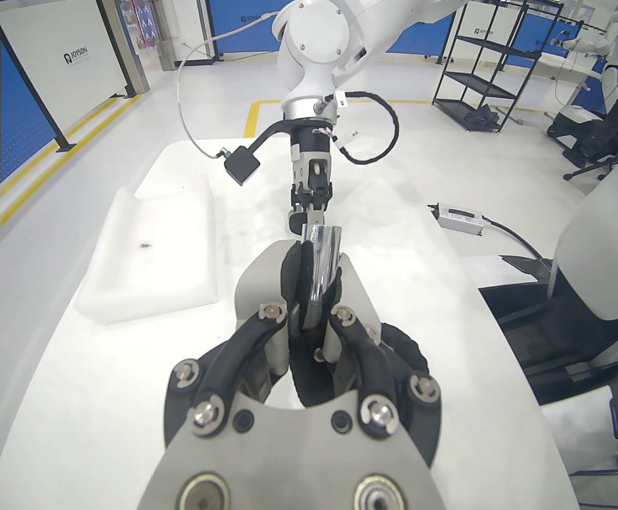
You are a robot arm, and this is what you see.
The spot at column 458, row 316 or the spot at column 420, row 144, farther from camera? In this photo, of the spot at column 458, row 316 and the spot at column 420, row 144, the more distant one is the spot at column 420, row 144.
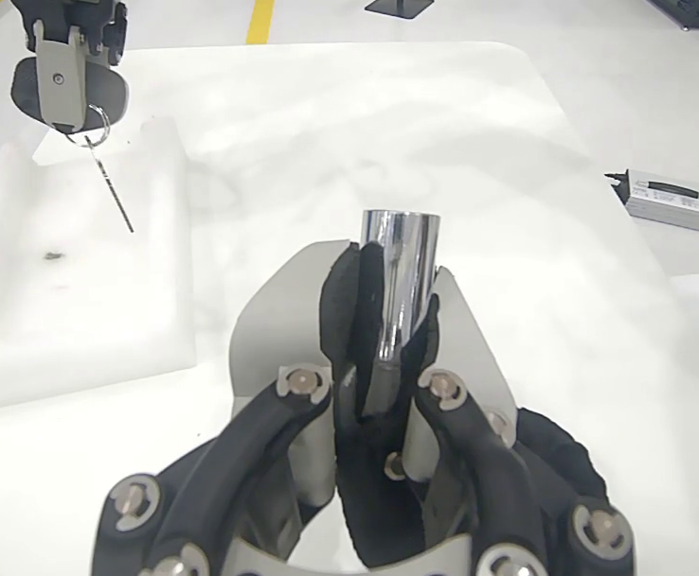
The spot at column 524, row 11 or the spot at column 565, row 239, farther from camera? In this photo, of the spot at column 524, row 11 and the spot at column 565, row 239, the more distant one is the spot at column 524, row 11.
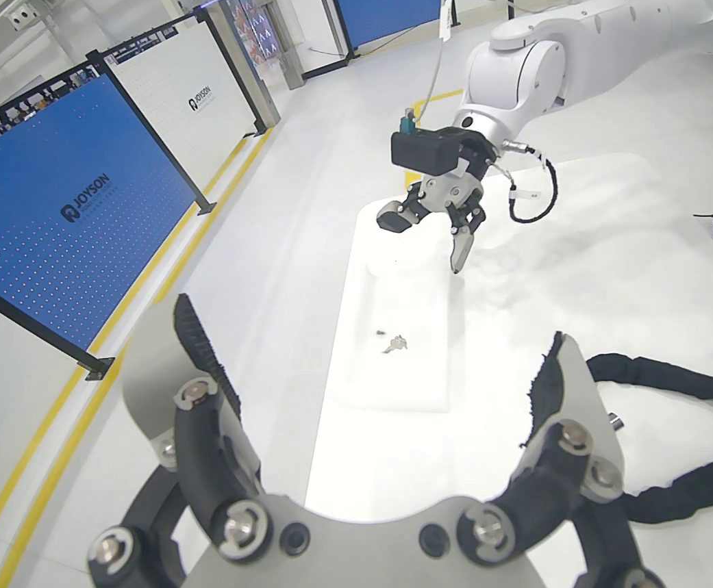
The spot at column 270, row 266 or the spot at column 144, row 148, farther from camera? In this photo, of the spot at column 270, row 266 and the spot at column 144, row 148, the more distant one is the spot at column 144, row 148.
